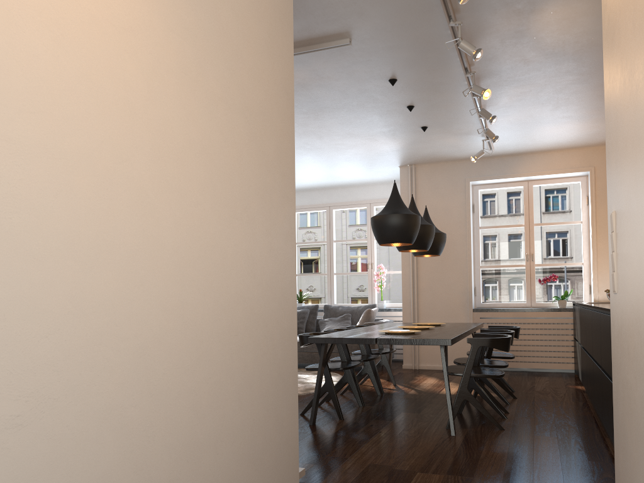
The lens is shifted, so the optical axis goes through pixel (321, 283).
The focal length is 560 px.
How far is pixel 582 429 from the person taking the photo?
404 cm

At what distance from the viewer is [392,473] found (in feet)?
10.1

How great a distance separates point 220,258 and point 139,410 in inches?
25.5

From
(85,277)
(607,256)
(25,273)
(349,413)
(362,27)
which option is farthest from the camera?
(607,256)

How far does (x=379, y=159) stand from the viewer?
23.9 feet

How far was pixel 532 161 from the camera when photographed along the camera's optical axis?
707 cm

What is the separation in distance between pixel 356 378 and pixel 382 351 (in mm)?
832

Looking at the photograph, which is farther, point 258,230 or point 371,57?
point 371,57

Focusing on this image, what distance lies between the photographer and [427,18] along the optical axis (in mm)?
3622

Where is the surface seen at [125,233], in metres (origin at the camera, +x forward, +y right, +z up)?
(1.57, -0.55, 0.14)

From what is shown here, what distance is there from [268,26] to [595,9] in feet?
7.69

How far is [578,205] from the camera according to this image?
53.2 metres

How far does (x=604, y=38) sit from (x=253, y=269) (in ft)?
5.41

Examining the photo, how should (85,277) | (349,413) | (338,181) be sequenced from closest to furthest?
(85,277), (349,413), (338,181)

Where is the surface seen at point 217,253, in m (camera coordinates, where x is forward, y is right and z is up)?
(2.01, -0.38, 0.11)

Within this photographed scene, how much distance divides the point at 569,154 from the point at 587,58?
9.37 ft

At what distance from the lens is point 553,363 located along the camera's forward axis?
6965 mm

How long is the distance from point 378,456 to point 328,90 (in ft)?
10.2

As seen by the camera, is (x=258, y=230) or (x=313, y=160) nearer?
(x=258, y=230)

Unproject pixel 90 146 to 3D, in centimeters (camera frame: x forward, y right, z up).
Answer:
(145, -60, 36)

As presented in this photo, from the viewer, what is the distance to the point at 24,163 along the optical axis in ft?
4.13

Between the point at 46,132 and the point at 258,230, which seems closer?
the point at 46,132

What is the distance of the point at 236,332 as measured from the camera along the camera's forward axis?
2131 mm
